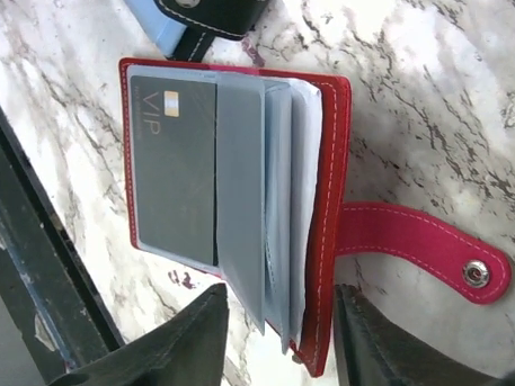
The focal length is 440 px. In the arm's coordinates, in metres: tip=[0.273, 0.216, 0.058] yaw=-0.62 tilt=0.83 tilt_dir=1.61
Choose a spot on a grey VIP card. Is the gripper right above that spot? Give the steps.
Grey VIP card: pixel (172, 113)
Going straight down, the gripper lands at: (284, 294)
Error right in the image ≈ -0.081 m
Error up in the image ≈ 0.062 m
Image right, in the arm's axes = (cos(yaw), sin(yaw)) = (cos(-0.62), sin(-0.62)) = (0.814, -0.581)
Image up, in the arm's axes = (-sin(yaw), cos(yaw)) = (0.581, 0.814)
Move = error right · image right + error up · image up = -0.081 · (0.814, -0.581) + 0.062 · (0.581, 0.814) = (-0.030, 0.098) m
New position = tip + move = (0.273, 0.216) + (-0.030, 0.098) = (0.243, 0.314) m
Distance to move = √((-0.030)² + 0.098²) = 0.102 m
Lined up (within 0.02 m)? 0.102 ≥ 0.02, so no
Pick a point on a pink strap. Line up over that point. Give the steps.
Pink strap: pixel (372, 227)
Going straight down, the gripper lands at: (284, 294)
Error right in the image ≈ 0.015 m
Error up in the image ≈ 0.017 m
Image right, in the arm's axes = (cos(yaw), sin(yaw)) = (cos(-0.62), sin(-0.62)) = (0.814, -0.581)
Image up, in the arm's axes = (-sin(yaw), cos(yaw)) = (0.581, 0.814)
Move = error right · image right + error up · image up = 0.015 · (0.814, -0.581) + 0.017 · (0.581, 0.814) = (0.022, 0.005) m
New position = tip + move = (0.273, 0.216) + (0.022, 0.005) = (0.295, 0.221) m
Distance to move = √(0.022² + 0.005²) = 0.023 m
Lined up already (within 0.02 m)? 0.023 ≥ 0.02, so no
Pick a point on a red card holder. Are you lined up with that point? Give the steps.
Red card holder: pixel (468, 265)
Going straight down, the gripper lands at: (284, 294)
Error right in the image ≈ 0.050 m
Error up in the image ≈ 0.007 m
Image right, in the arm's axes = (cos(yaw), sin(yaw)) = (cos(-0.62), sin(-0.62)) = (0.814, -0.581)
Image up, in the arm's axes = (-sin(yaw), cos(yaw)) = (0.581, 0.814)
Move = error right · image right + error up · image up = 0.050 · (0.814, -0.581) + 0.007 · (0.581, 0.814) = (0.045, -0.023) m
New position = tip + move = (0.273, 0.216) + (0.045, -0.023) = (0.318, 0.193) m
Distance to move = √(0.045² + (-0.023)²) = 0.051 m
Lined up (within 0.02 m)? 0.051 ≥ 0.02, so no
